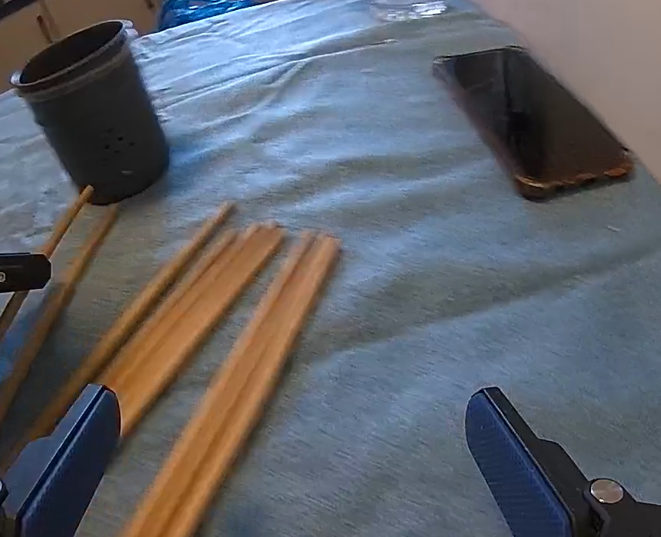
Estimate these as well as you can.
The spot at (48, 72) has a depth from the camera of 248 millimeters.
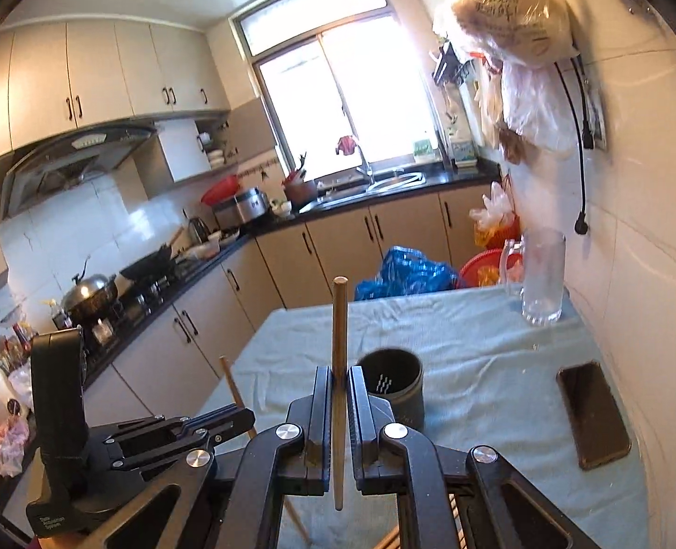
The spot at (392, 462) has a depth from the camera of 66 millimeters.
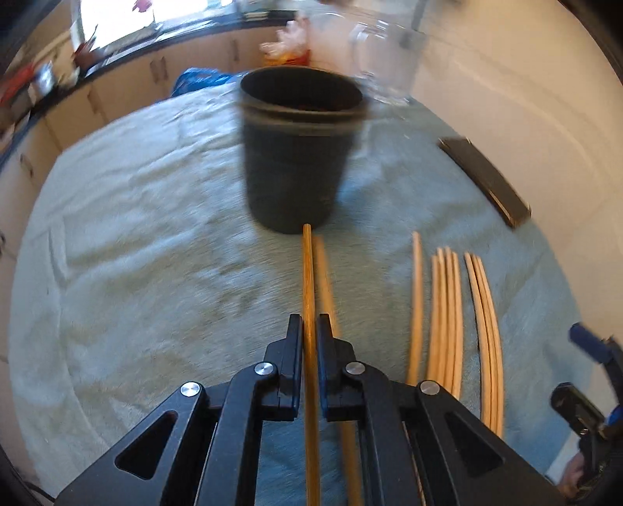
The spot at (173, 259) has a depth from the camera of 153 millimeters.
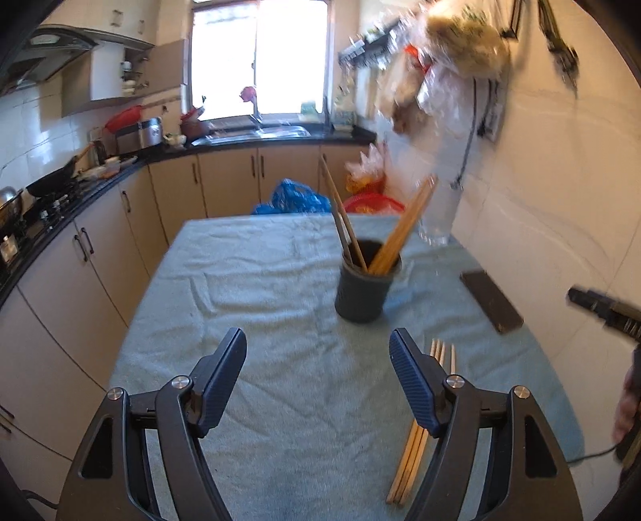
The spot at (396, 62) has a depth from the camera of 772 millimeters.
